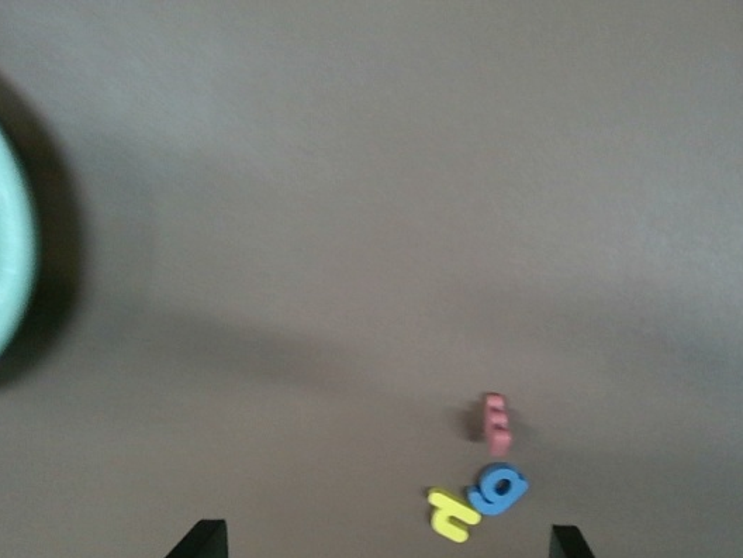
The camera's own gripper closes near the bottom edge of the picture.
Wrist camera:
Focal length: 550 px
[INFO] gap fingertips the green plate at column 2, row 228: 10.5 in
